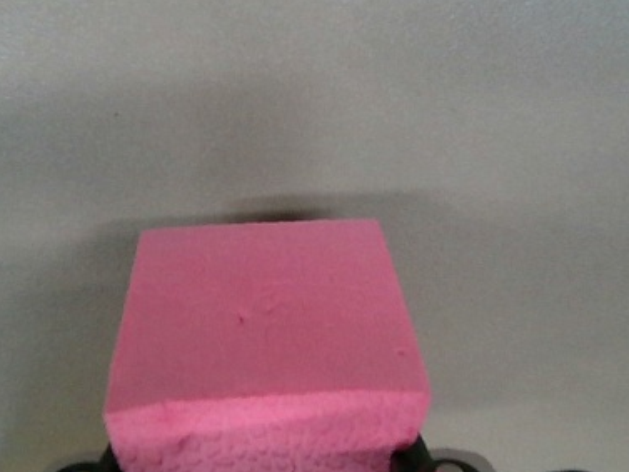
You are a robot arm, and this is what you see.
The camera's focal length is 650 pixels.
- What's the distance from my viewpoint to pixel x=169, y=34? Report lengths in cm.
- 17.7 centimeters
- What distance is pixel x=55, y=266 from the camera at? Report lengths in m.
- 0.197 meters
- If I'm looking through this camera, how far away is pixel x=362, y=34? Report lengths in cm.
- 18.0 centimeters
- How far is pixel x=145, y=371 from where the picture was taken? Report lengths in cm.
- 11.8 centimeters
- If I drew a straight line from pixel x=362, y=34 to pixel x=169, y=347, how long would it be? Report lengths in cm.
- 10.5 centimeters
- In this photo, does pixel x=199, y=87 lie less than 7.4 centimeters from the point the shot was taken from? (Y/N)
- N
